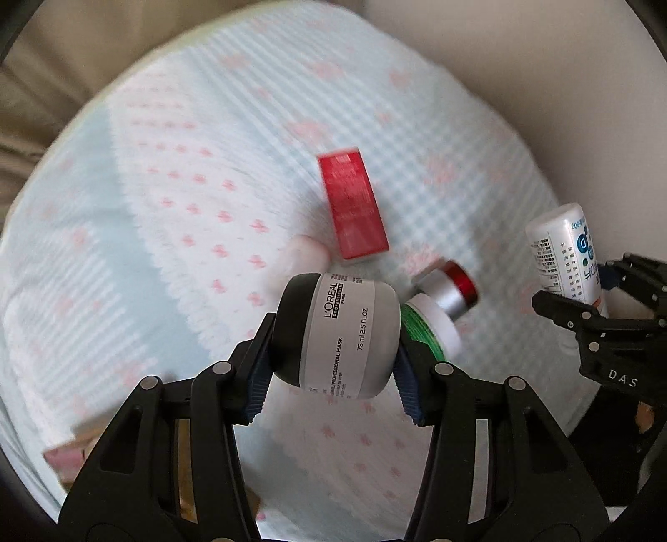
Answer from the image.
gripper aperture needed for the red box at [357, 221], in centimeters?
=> That'd be about 4.1 cm.
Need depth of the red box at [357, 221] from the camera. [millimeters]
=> The red box at [357, 221] sits about 226 mm away.
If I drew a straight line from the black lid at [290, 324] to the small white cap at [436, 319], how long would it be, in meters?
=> Best guess: 0.138 m.
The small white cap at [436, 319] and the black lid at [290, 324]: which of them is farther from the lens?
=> I think the small white cap.
